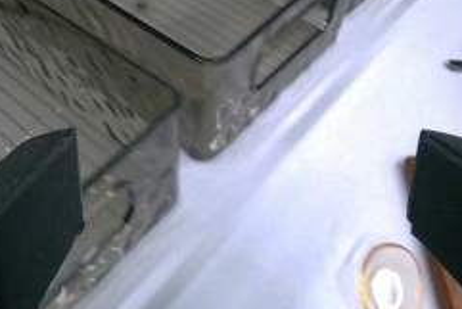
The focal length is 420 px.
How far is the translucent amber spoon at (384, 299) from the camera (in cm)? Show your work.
Actual size: about 2.9 cm
Opposite edges: (361, 299), (422, 299)
Apparent size = 422 - 361 = 61 px
Distance from the camera = focal length * actual size / apparent size = 420 * 2.9 / 61 = 20.0 cm
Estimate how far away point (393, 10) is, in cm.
33.2
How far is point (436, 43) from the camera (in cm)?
31.0
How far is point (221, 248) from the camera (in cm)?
20.4
